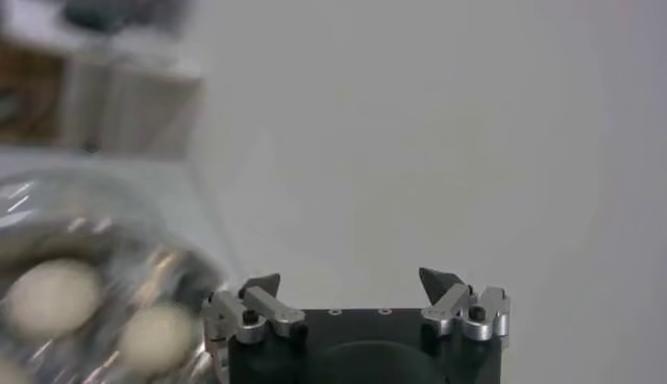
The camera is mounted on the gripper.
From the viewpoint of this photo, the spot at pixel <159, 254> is 419 millimeters away.
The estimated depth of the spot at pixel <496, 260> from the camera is 367 millimeters.
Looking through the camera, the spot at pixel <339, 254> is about 525 millimeters away.
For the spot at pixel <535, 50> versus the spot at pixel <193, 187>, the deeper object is the spot at pixel <193, 187>.
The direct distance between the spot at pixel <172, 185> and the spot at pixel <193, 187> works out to 48 millimeters.
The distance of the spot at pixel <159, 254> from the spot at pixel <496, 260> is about 392 millimeters.
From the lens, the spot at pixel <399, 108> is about 452 millimeters away.
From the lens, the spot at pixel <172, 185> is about 836 millimeters away.
